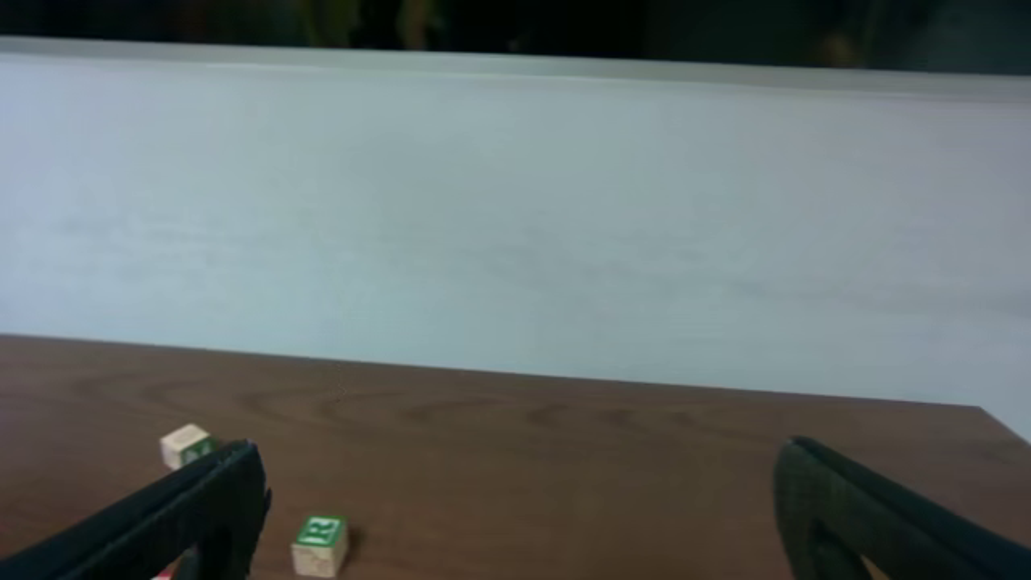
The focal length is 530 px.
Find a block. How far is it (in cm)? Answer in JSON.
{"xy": [319, 545], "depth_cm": 38.0}
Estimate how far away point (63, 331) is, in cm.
74.0
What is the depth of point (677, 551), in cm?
42.4
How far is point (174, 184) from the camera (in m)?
0.65
